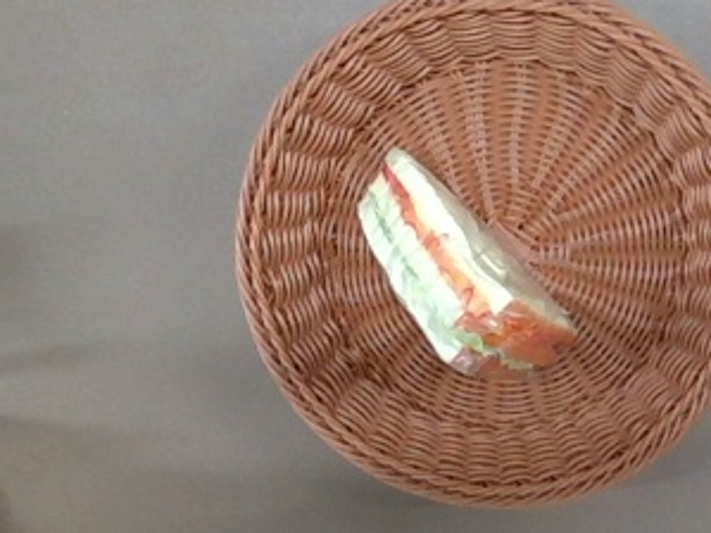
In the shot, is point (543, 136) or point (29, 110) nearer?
point (543, 136)

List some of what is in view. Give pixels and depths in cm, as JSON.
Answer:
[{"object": "sandwich", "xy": [457, 270], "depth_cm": 46.3}, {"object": "basket", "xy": [659, 127], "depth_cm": 51.6}]

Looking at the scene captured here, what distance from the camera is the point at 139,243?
612 millimetres

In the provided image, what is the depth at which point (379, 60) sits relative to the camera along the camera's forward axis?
1.732 ft

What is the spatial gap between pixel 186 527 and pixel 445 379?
0.21m

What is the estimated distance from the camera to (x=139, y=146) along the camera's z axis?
1.980 ft

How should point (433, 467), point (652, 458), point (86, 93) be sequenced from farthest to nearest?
point (86, 93), point (433, 467), point (652, 458)

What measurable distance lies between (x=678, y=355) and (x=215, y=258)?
11.53 inches

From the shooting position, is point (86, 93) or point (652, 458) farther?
point (86, 93)

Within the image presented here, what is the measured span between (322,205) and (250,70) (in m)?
0.09

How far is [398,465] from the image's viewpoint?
54.2cm

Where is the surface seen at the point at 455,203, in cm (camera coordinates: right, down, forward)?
(5.6, -3.4, 51.9)

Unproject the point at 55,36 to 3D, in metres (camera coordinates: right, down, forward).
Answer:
(-0.175, -0.134, 0.604)

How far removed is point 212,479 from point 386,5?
322 mm

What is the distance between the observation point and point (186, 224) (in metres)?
0.60

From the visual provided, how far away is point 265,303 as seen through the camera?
0.55 m

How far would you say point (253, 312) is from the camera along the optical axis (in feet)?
1.79

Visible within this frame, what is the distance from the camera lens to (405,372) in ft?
1.89
